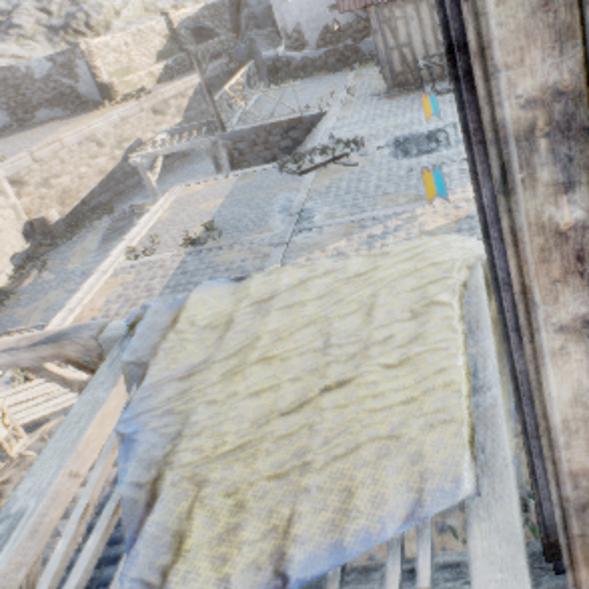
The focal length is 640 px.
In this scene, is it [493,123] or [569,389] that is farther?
[569,389]

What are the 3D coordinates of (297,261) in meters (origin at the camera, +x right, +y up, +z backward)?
(0.15, 0.69, -12.81)

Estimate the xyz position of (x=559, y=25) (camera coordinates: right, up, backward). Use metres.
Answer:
(0.63, 0.65, -1.40)

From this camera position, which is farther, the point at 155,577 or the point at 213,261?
the point at 213,261

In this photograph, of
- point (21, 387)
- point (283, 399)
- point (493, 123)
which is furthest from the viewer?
point (21, 387)

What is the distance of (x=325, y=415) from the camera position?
3.89m

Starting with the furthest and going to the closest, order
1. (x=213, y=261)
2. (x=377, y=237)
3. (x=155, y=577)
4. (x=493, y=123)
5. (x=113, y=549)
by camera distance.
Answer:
(x=213, y=261)
(x=377, y=237)
(x=113, y=549)
(x=155, y=577)
(x=493, y=123)

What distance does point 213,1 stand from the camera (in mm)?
39715

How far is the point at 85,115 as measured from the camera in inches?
1320

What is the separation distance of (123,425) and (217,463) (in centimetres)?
91

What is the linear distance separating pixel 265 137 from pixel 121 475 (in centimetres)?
1996

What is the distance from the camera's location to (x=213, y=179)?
18.9 metres

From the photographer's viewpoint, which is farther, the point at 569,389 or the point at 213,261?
the point at 213,261

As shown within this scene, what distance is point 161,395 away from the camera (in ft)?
15.3

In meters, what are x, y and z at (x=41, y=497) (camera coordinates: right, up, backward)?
(-1.44, -1.18, -4.32)

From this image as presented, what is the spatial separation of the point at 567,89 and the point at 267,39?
120 ft

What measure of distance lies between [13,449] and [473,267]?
15.5 ft

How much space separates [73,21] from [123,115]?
12687 millimetres

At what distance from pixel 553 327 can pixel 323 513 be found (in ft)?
6.06

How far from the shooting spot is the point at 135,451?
424 centimetres

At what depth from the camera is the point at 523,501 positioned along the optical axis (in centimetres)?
633

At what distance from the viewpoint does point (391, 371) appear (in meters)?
4.01

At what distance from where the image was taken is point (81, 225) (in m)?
29.2
